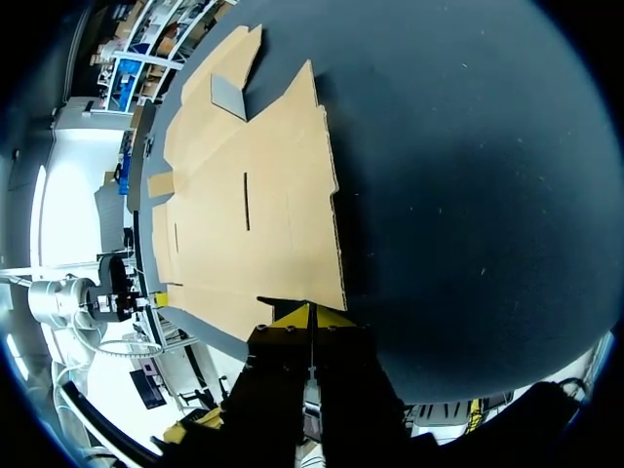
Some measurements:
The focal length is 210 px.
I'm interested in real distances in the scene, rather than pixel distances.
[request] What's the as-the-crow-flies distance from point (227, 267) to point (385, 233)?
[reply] Just about 133 millimetres.
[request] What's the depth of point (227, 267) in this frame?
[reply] It's roughly 164 millimetres from the lens.
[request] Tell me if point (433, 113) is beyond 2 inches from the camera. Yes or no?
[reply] Yes
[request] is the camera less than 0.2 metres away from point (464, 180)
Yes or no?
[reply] Yes
